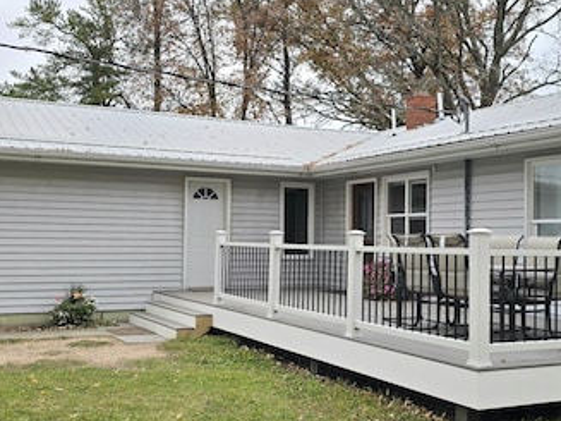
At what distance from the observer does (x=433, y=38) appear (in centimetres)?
2000

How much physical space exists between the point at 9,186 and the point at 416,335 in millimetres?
7577

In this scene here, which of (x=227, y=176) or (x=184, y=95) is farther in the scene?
(x=184, y=95)

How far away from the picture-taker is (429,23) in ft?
67.0

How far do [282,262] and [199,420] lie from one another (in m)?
3.43

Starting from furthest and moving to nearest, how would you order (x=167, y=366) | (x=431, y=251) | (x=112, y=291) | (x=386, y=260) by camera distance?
(x=112, y=291) → (x=386, y=260) → (x=167, y=366) → (x=431, y=251)

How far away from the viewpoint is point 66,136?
11769 mm

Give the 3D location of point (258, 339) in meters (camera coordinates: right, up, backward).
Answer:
(-0.28, -1.60, -8.64)

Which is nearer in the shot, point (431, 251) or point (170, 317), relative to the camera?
point (431, 251)

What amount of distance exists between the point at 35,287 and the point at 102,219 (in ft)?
5.02

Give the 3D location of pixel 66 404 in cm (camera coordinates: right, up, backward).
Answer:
(-183, -166, -596)

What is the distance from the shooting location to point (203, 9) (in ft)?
77.6

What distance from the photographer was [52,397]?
6222mm

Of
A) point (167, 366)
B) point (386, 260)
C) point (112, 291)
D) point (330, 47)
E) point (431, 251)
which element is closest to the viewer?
point (431, 251)

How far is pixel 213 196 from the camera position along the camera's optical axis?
12.7 m

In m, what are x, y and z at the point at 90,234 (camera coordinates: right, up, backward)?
(-3.16, -0.40, -11.59)

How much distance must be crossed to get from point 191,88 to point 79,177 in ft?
41.6

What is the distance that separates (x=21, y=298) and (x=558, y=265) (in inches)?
327

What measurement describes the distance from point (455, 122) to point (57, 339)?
23.8ft

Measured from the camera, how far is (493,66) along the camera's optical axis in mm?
20205

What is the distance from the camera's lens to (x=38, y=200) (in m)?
11.2

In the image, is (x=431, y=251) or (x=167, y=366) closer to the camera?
(x=431, y=251)

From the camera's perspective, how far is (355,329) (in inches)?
272
